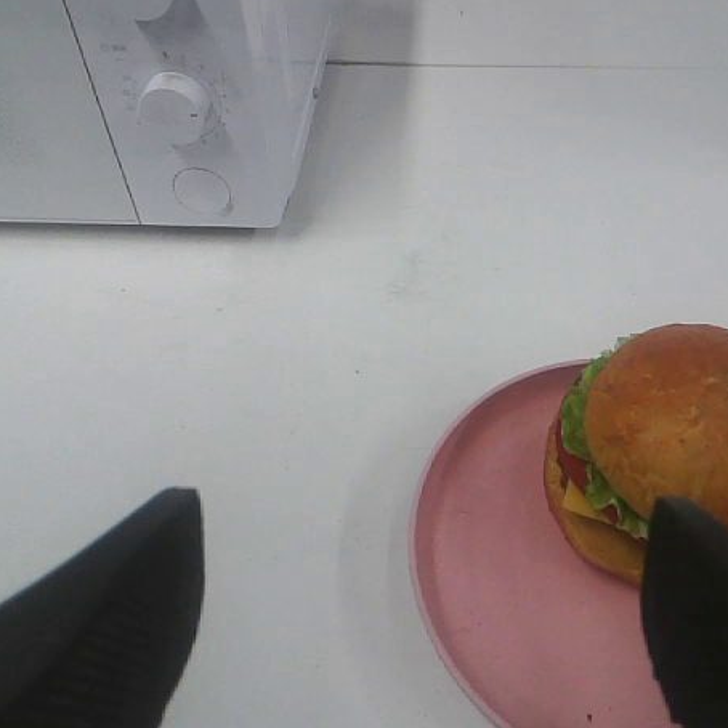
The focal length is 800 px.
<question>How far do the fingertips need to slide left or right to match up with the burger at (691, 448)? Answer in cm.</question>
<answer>10.4 to the right</answer>
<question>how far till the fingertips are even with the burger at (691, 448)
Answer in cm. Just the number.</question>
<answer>17.1</answer>
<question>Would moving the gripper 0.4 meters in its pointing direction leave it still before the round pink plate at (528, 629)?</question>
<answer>no</answer>
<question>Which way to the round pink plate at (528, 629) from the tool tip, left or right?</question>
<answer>right</answer>
